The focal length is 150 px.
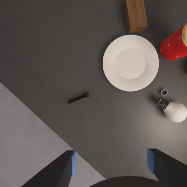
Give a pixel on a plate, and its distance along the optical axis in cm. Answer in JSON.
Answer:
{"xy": [130, 63], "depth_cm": 41.9}

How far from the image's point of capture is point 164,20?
414 millimetres

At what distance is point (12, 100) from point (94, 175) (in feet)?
3.364

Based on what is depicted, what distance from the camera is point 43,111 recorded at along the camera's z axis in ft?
1.445

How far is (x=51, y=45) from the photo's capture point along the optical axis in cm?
43.2

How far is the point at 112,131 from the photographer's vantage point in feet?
1.419

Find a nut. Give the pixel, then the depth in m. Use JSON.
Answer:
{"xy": [165, 92], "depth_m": 0.416}

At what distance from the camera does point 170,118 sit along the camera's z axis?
38.4 centimetres

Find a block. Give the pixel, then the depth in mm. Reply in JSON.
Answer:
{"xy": [135, 15], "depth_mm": 382}

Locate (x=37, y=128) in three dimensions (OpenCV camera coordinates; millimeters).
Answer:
(-517, 326, 1410)

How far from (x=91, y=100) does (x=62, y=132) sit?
0.124 meters

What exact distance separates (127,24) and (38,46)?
0.843 feet

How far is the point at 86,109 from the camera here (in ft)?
1.423

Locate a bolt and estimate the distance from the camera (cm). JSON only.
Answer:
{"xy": [79, 98], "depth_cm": 42.3}

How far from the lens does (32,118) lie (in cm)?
140.8

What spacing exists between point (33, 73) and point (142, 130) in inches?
14.02

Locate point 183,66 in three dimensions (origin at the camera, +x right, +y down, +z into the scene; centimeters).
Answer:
(25.8, -7.7, 41.5)

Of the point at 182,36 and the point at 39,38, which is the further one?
the point at 39,38

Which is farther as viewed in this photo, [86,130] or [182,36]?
[86,130]

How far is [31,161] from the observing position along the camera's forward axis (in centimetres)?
142.4

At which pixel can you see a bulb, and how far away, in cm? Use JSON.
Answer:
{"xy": [172, 109], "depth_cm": 37.5}
